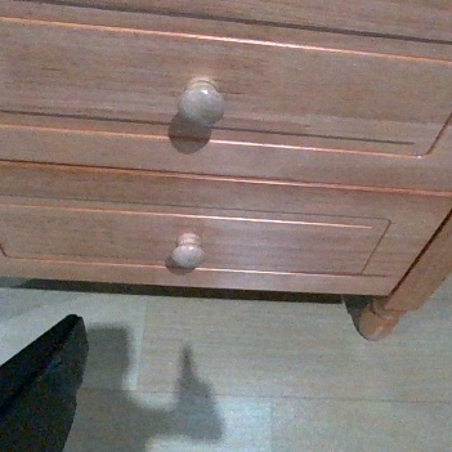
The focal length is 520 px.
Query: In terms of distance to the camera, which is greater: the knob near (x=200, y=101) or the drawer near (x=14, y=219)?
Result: It would be the drawer.
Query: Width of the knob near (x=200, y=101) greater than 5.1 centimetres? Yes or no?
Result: No
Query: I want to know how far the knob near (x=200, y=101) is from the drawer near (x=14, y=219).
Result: That's roughly 19 centimetres.
